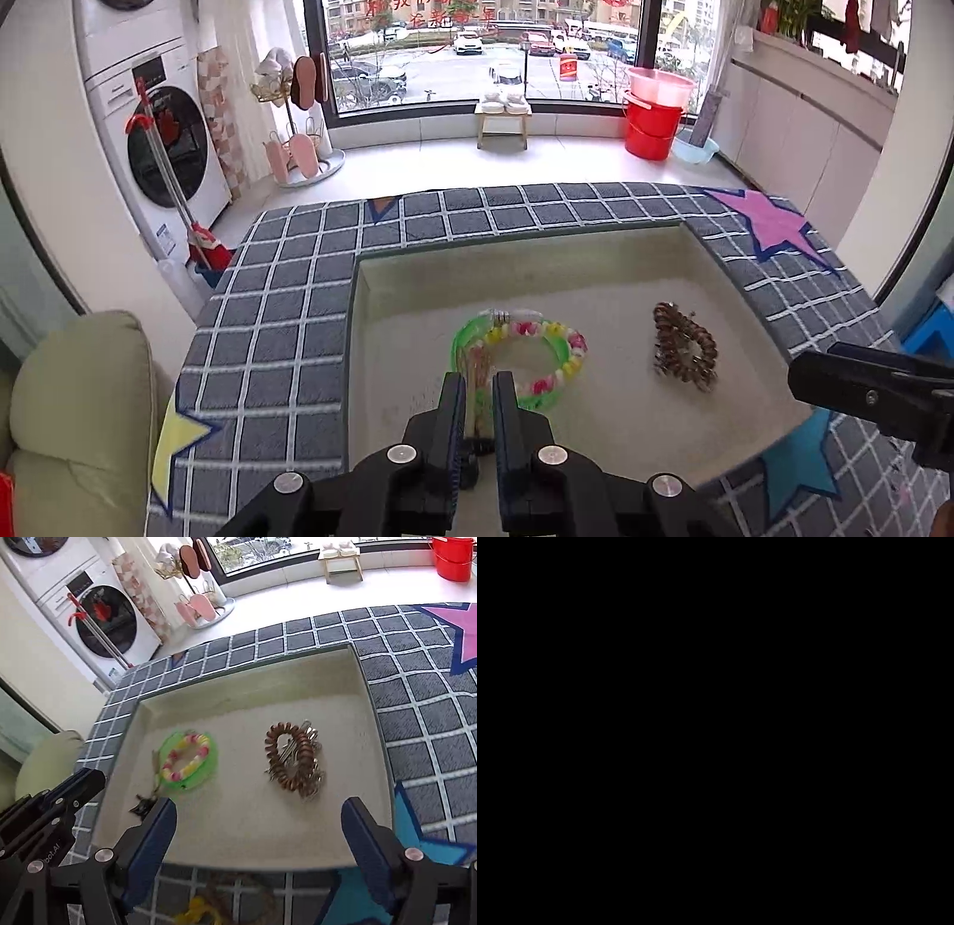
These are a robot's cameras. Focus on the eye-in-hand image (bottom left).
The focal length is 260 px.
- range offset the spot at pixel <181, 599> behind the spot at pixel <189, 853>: 1503 mm
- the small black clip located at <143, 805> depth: 256 mm
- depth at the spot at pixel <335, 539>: 1398 mm
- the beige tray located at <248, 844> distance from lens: 206 mm
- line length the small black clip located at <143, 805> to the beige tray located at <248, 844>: 120 mm
